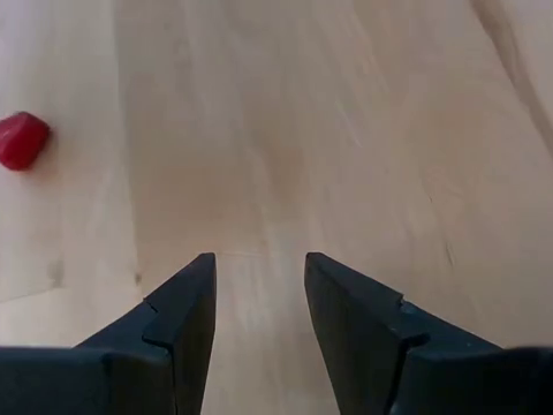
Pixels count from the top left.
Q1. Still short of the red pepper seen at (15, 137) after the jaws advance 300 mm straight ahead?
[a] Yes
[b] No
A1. b

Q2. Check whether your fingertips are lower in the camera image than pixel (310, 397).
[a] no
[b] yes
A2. a

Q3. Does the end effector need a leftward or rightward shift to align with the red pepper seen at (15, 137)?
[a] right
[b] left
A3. b

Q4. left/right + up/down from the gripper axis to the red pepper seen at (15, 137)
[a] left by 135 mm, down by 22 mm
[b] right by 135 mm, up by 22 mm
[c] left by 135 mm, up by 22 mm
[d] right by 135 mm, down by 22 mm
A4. c

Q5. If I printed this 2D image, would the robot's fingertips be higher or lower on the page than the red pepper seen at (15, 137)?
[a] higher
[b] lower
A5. b

